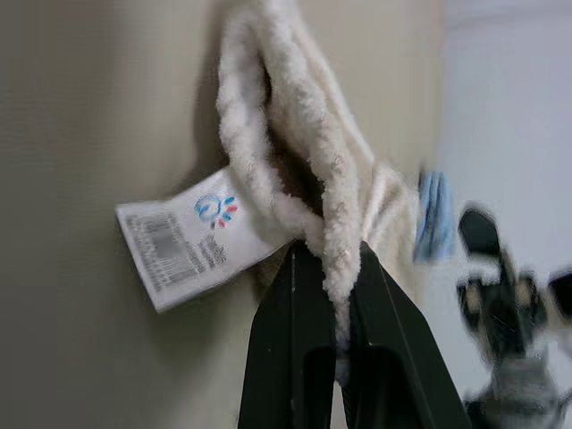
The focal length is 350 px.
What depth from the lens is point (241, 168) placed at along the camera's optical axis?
0.09 metres

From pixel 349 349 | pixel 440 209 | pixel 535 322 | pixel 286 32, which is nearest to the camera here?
pixel 349 349

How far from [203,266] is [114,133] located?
37mm

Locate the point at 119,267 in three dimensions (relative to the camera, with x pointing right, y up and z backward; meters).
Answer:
(-0.037, -0.011, -0.077)

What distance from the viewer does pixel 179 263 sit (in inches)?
3.41

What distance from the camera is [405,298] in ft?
0.22

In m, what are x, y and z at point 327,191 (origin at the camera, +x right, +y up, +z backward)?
(0.009, 0.005, -0.073)

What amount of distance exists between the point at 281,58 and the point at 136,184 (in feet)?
0.16

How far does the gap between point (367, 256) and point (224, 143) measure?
49 millimetres

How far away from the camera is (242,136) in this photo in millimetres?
95

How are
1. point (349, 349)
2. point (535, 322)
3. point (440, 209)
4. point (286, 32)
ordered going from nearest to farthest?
point (349, 349) → point (286, 32) → point (535, 322) → point (440, 209)

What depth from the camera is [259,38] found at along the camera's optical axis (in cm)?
9.6

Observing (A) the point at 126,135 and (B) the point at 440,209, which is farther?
(B) the point at 440,209

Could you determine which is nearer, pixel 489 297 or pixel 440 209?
pixel 489 297

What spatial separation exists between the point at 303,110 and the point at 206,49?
0.114 ft

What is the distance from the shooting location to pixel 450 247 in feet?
1.75

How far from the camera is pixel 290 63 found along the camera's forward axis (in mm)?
88

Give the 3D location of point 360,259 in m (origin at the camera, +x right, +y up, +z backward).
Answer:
(0.015, -0.009, -0.071)

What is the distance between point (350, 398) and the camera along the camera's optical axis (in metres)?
0.07

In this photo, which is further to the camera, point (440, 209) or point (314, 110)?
point (440, 209)

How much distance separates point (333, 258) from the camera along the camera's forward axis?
0.224 ft
